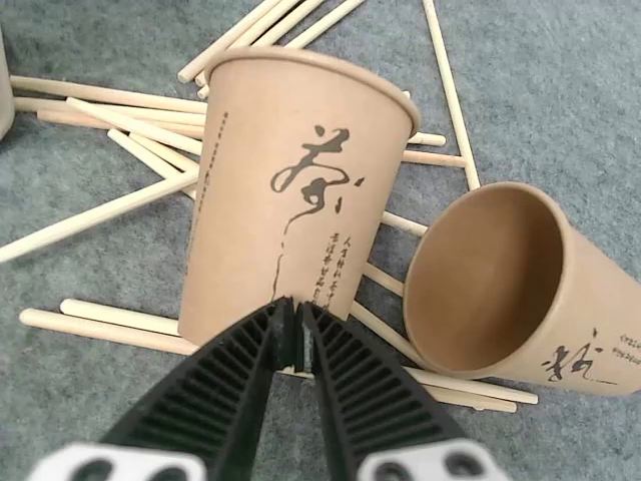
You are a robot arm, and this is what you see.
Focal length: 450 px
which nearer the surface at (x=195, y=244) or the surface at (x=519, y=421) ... the surface at (x=195, y=244)
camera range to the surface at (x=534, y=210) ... 164 millimetres
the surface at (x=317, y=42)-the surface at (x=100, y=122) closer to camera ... the surface at (x=100, y=122)
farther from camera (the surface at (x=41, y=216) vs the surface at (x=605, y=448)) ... the surface at (x=605, y=448)
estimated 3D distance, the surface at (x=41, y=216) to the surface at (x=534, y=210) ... 177 millimetres
